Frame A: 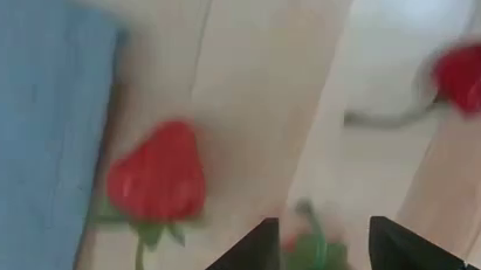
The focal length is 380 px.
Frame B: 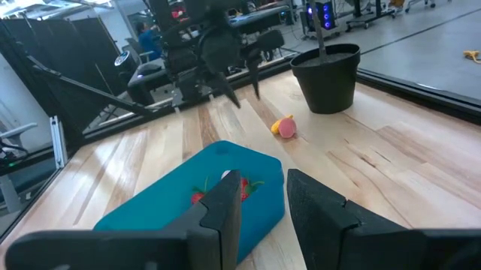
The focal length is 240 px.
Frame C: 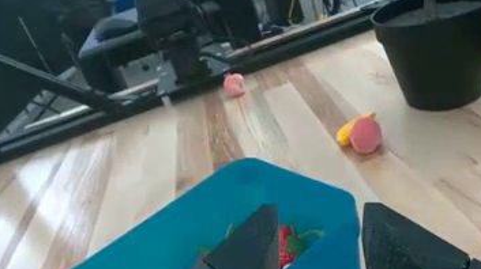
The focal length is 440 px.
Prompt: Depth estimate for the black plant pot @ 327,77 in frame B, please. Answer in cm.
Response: Roughly 40.6 cm.

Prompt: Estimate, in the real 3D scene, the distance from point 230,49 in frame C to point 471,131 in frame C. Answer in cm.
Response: ~54.3 cm

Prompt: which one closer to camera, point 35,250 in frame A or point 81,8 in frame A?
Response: Pretty sure it's point 81,8 in frame A.

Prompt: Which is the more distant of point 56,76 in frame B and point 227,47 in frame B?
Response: Probably point 56,76 in frame B.

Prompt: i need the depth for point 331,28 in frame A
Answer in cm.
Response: The depth is 12.7 cm.

